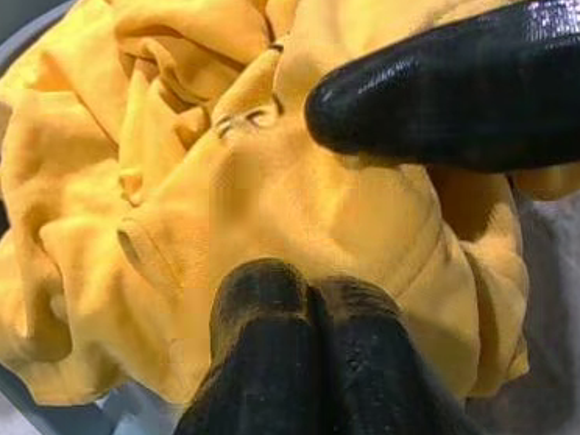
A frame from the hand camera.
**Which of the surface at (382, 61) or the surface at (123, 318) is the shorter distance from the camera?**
the surface at (382, 61)

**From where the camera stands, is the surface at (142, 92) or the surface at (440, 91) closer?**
the surface at (440, 91)

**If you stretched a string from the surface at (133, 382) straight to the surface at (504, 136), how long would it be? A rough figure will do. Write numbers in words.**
eight inches

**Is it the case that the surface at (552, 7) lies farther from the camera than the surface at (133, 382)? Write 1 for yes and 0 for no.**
0

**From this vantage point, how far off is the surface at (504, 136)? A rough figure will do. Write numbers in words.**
five inches

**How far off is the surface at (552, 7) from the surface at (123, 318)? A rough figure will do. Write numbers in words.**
seven inches

